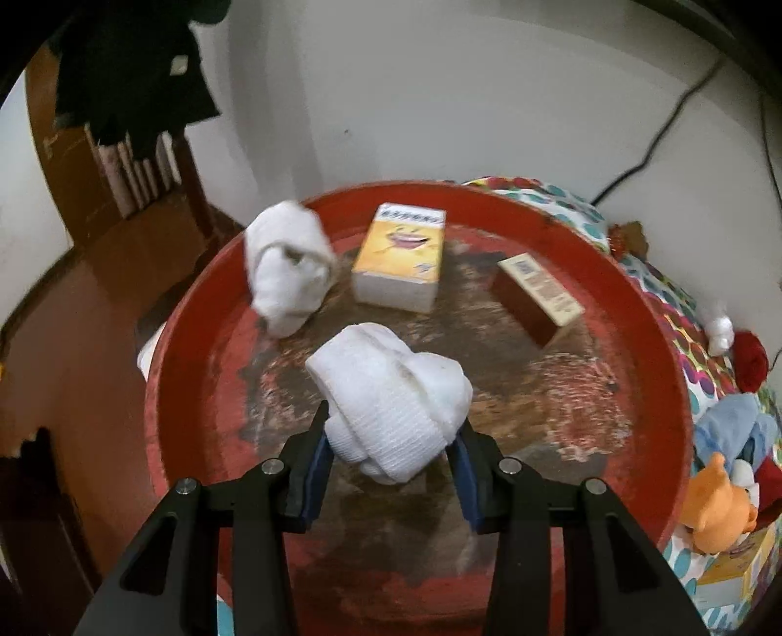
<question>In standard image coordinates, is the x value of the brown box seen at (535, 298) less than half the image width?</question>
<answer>no</answer>
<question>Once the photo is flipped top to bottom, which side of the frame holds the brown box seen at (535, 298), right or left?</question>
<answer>right</answer>
